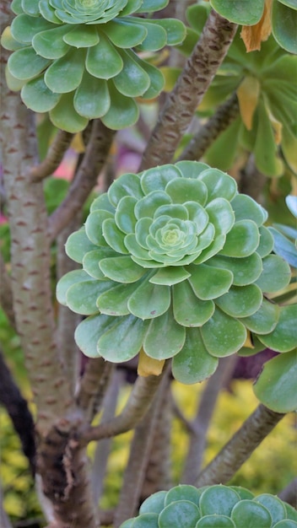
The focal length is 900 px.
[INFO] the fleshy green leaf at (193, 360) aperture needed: 36 mm
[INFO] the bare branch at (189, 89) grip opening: 25 mm
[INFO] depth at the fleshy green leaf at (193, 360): 709 mm
